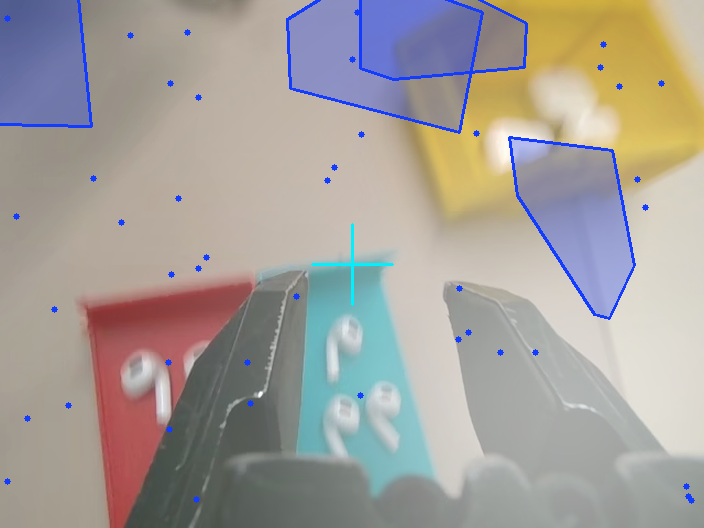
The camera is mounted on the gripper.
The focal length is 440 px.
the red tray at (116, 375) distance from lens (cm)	19.3
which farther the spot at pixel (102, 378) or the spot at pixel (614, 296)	spot at pixel (614, 296)
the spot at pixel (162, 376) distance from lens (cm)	19.2
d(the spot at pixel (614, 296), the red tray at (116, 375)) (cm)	31.0
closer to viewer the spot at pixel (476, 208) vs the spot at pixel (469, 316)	spot at pixel (469, 316)
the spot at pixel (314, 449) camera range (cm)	20.8
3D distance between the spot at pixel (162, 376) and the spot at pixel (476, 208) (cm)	19.2
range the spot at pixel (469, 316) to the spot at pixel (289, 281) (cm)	3.7
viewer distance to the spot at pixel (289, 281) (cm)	8.4
